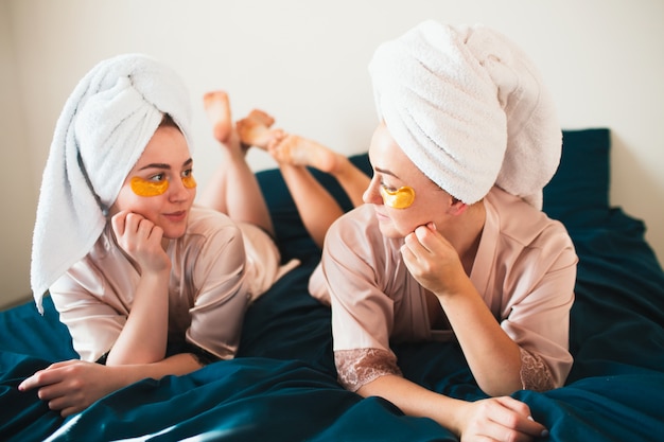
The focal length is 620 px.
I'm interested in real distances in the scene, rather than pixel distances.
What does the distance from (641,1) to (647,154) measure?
525 mm

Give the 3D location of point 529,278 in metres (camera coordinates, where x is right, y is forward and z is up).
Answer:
(0.40, 1.25, -0.12)

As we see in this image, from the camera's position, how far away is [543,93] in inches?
47.7

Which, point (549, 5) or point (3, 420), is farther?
point (549, 5)

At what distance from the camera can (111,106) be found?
1316 mm

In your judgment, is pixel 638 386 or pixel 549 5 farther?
pixel 549 5

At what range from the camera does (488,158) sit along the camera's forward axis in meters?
1.14

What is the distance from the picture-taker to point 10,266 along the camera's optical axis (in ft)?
8.34

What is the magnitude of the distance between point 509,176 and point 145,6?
182 cm

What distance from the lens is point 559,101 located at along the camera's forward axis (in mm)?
2271

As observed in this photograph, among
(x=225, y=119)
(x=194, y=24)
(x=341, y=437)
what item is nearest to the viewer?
(x=341, y=437)

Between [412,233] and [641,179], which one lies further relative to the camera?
[641,179]

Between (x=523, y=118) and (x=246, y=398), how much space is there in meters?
0.75

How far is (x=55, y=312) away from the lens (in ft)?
5.51

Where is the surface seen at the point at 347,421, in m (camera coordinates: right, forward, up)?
(0.03, 1.05, -0.34)

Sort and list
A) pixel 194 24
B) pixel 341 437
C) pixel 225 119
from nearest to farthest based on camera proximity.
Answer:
pixel 341 437 < pixel 225 119 < pixel 194 24

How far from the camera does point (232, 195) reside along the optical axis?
205cm

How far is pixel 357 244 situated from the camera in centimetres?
135

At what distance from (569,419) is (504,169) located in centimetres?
53

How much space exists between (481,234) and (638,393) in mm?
435

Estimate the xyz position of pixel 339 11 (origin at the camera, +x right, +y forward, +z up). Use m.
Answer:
(0.03, 2.38, 0.80)

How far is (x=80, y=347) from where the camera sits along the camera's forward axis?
139 cm

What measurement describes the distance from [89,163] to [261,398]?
2.12 ft
